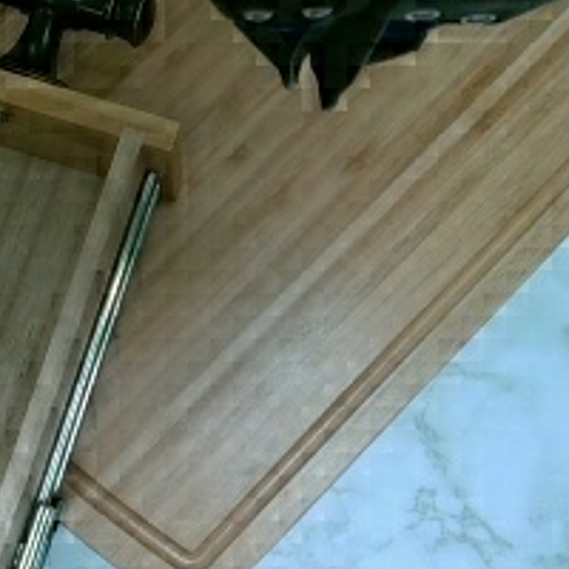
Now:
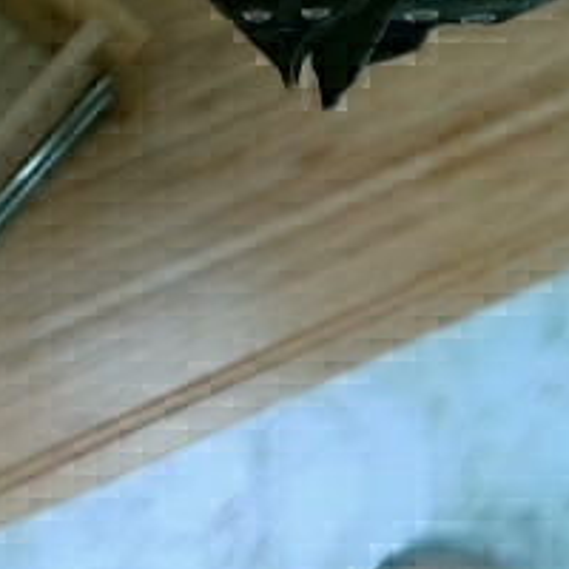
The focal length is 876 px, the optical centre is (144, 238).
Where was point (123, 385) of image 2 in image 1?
[276, 428]
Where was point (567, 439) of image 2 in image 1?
out of view
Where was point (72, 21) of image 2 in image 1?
[105, 141]
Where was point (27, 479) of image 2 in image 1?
[226, 546]
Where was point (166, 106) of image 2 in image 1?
[210, 167]
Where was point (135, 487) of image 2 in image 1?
[326, 516]
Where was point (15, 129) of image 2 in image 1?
[98, 245]
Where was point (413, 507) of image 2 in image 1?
out of view
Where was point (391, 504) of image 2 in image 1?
[566, 440]
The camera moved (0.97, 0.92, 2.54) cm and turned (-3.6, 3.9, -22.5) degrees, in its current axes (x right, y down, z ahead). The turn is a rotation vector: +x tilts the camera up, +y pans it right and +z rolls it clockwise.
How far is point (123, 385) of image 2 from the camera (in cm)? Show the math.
Match in image 1: (276, 428)
Lens distortion: small
With the camera's turn undone = (276, 428) rotated by (3.6, -3.9, 22.5) degrees = (145, 395)
Disparity in x = 145 - 123 = 22 px
Pixels from centre = 145 - 144 = 1 px
Depth = (focal length * move right - pixels from centre * move ahead) / disparity = (876 * 0.97 - 1 * 2.54) / 22 = (849.72 - 2.54) / 22 = 847.18 / 22 = 38.5 cm
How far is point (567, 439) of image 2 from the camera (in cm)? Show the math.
Match in image 1: out of view, so can't triangulate
Estimated depth ~ 39.6 cm
